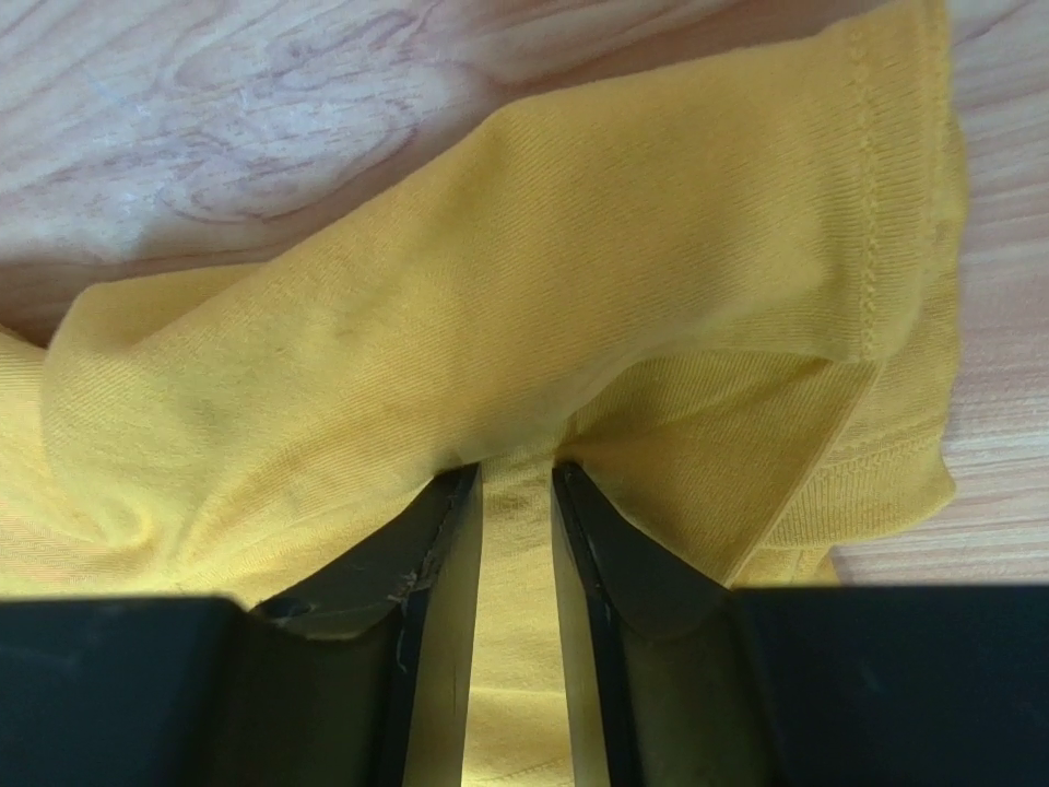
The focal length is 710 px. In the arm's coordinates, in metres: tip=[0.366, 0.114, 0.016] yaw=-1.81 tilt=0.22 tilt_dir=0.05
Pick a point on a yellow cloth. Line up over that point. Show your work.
Yellow cloth: at (639, 293)
Spot straight below the gripper: (513, 472)
Error right in the image ≈ 0.021 m
Error up in the image ≈ 0.048 m
Image right, in the arm's axes = (cos(yaw), sin(yaw)) = (cos(-1.81), sin(-1.81)) = (-0.237, -0.972)
Image up, in the arm's axes = (-sin(yaw), cos(yaw)) = (0.972, -0.237)
Move = error right × image right + error up × image up = 0.021 × (-0.237, -0.972) + 0.048 × (0.972, -0.237) = (0.042, -0.032) m
Goal = tip + move = (0.366, 0.114) + (0.042, -0.032) = (0.408, 0.082) m
Distance to move = √(0.042² + (-0.032)²) = 0.053 m
Lined up already (within 0.02 m)? 0.053 ≥ 0.02, so no
